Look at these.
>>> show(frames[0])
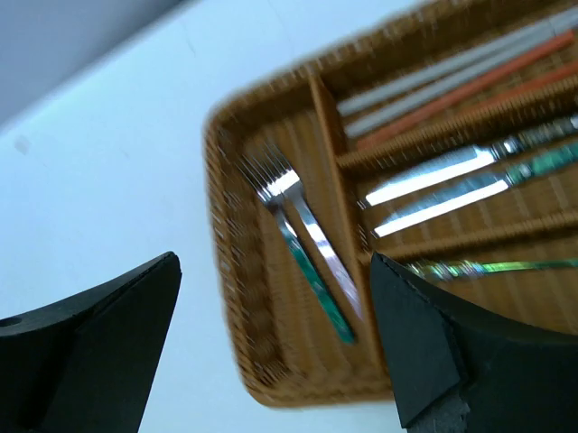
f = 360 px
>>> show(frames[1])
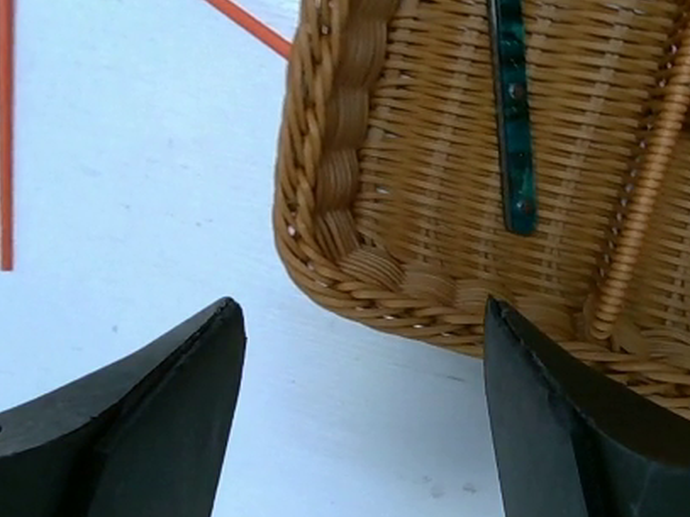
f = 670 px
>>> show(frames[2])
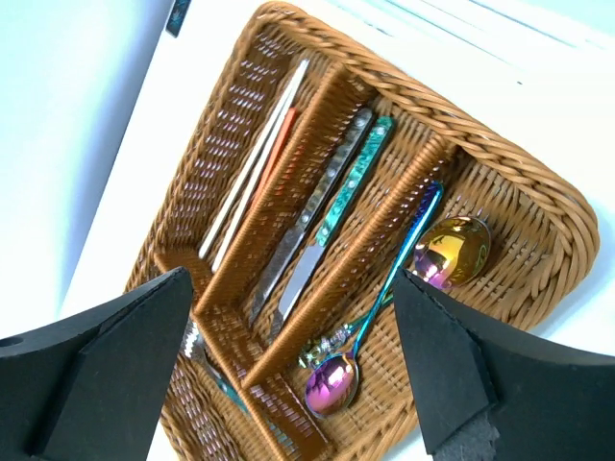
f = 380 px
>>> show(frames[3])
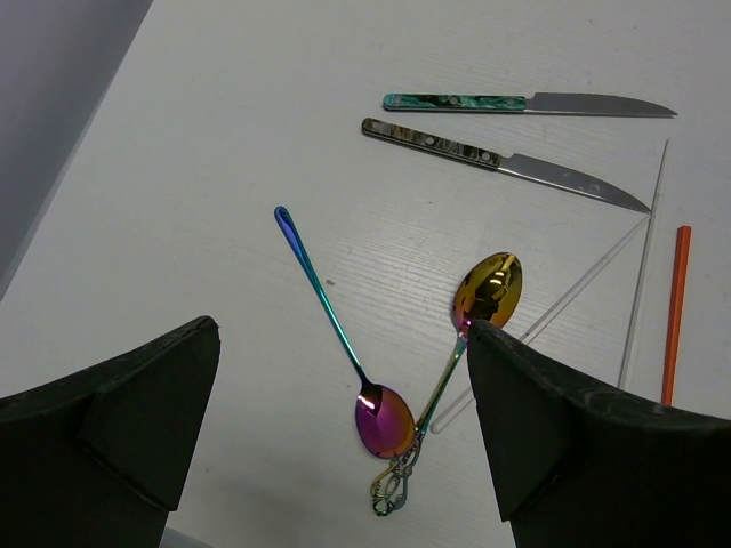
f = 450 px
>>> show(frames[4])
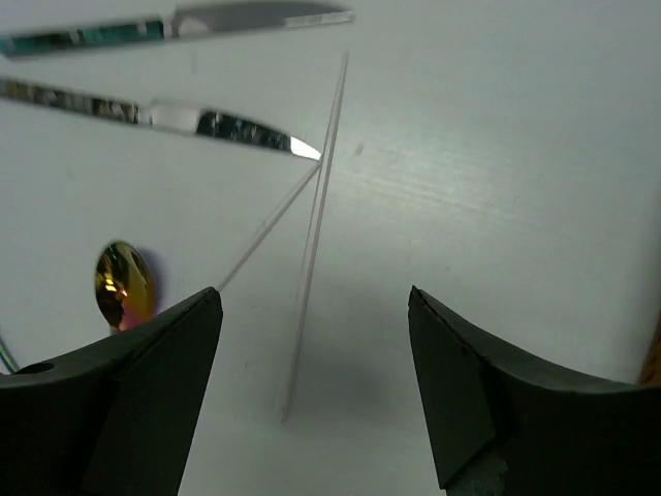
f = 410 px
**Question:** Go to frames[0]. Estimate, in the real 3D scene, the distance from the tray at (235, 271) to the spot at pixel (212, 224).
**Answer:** 5.2 cm.

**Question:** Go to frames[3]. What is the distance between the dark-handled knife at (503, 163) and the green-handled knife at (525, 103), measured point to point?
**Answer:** 5.8 cm.

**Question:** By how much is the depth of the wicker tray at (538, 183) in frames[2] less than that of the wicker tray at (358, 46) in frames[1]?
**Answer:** 6.5 cm.

